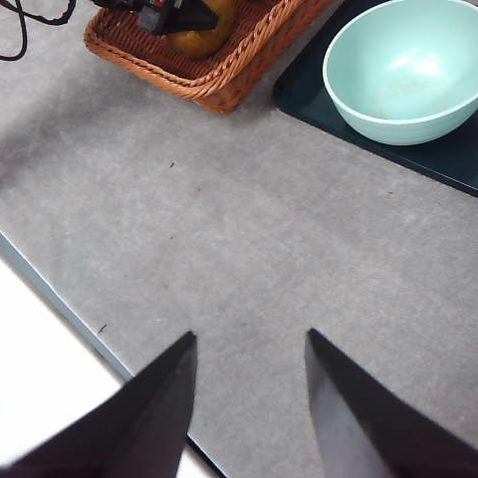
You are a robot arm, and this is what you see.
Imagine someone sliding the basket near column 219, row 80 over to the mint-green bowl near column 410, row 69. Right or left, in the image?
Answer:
Right.
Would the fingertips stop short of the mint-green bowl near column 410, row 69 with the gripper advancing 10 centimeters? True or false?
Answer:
True.
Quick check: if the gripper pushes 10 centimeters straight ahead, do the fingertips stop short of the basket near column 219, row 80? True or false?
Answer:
True.
